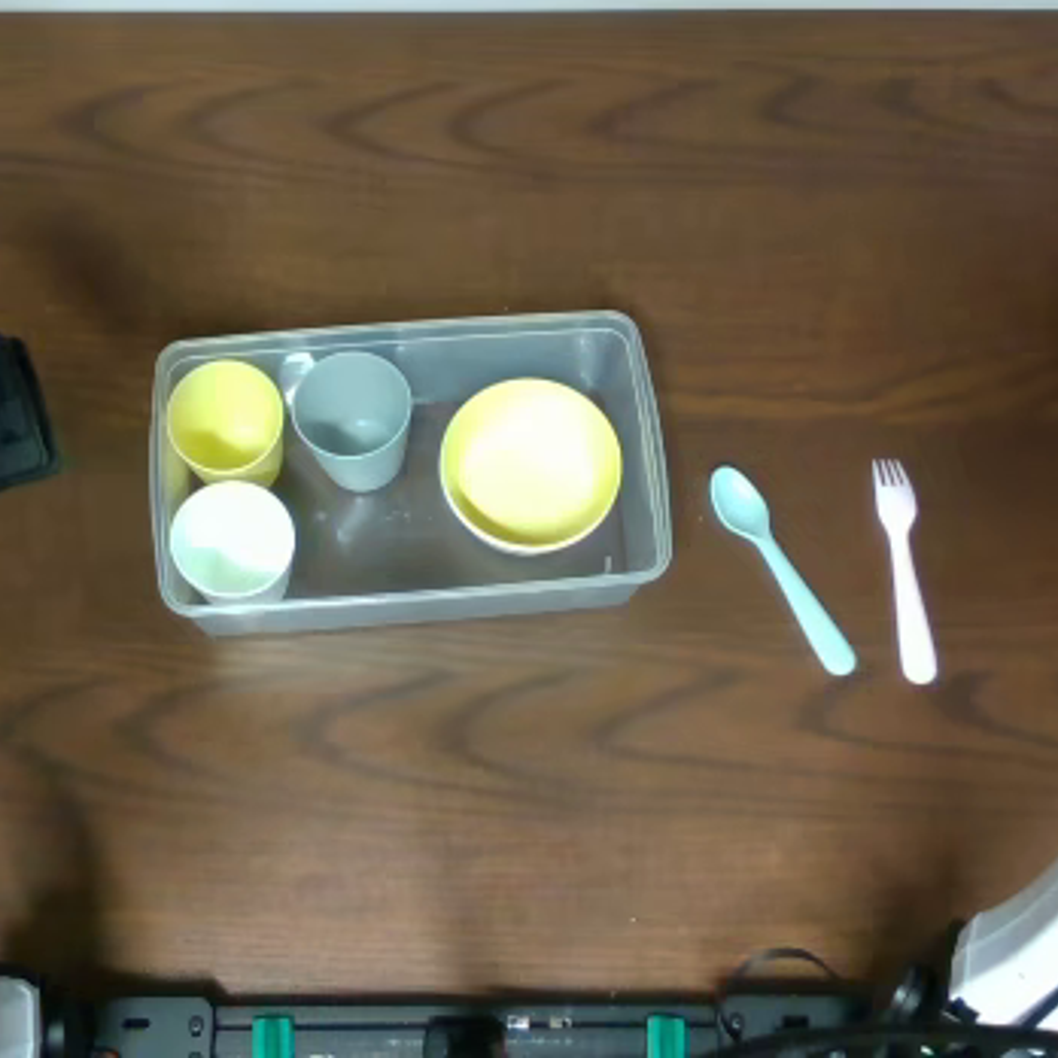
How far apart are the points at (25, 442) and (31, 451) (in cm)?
0.5
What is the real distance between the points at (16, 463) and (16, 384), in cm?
3.6
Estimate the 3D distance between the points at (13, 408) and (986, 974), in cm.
52.7
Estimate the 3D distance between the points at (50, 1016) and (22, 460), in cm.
28.9
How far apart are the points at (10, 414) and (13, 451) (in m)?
0.02
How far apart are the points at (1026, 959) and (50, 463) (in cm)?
50.5
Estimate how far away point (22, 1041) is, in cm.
66.4
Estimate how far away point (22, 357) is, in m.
0.65
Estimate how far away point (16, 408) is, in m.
0.62
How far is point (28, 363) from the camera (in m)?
0.65
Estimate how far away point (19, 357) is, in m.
0.65
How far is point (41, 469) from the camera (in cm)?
63.2
